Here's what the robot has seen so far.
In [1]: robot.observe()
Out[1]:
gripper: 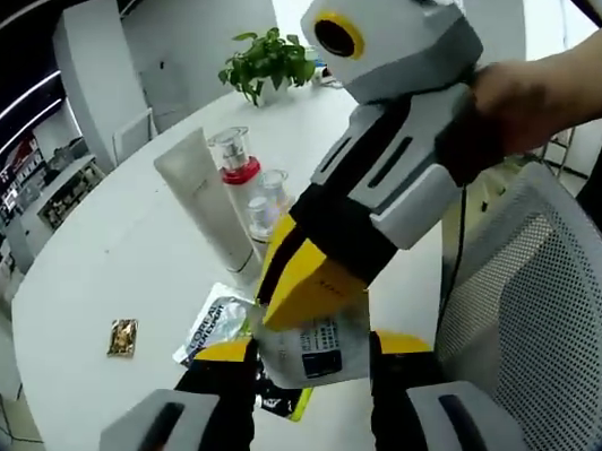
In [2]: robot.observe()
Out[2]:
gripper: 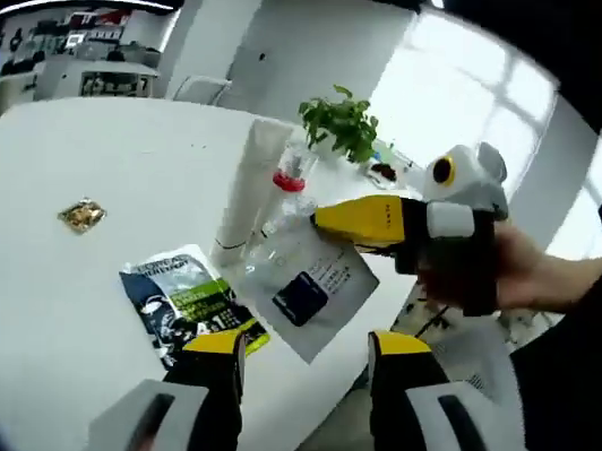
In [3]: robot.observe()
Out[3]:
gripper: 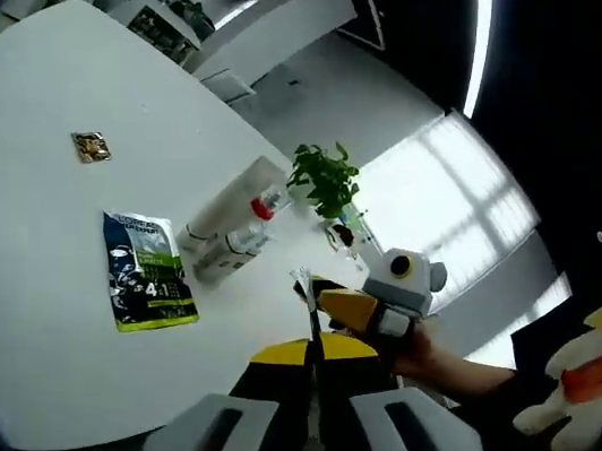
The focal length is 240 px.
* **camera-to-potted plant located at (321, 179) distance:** 1.03 m
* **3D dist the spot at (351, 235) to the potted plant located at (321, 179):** 0.74 m
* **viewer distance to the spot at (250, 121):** 3.30 m
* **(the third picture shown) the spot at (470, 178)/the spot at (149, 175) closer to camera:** The spot at (149, 175)
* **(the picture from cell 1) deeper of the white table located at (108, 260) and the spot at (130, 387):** The white table located at (108, 260)
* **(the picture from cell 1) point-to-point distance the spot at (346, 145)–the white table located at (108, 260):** 0.52 m
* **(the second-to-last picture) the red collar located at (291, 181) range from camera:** 0.28 m
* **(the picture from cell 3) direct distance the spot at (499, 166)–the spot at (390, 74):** 1.90 m
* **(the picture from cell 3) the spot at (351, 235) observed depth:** 1.67 m
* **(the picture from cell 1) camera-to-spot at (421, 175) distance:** 0.07 m
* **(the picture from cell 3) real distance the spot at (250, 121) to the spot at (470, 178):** 3.06 m
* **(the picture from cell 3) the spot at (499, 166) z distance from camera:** 1.98 m
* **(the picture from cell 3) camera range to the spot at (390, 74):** 2.66 m
